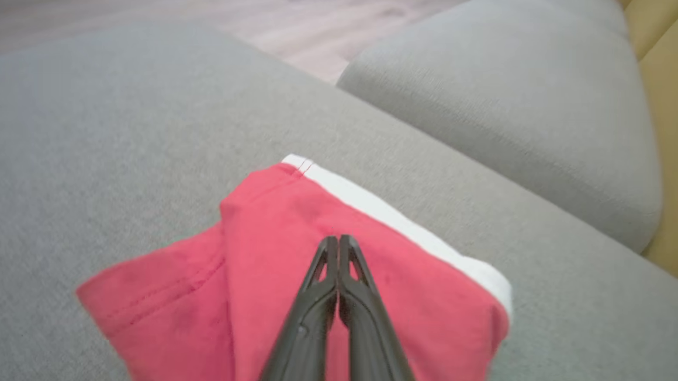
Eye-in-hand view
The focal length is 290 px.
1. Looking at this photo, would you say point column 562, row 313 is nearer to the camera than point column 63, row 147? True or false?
true
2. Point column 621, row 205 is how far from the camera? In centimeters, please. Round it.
about 32 cm
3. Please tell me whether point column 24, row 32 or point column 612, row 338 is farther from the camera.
point column 24, row 32
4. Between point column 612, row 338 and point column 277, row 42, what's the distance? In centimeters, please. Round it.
about 163 cm
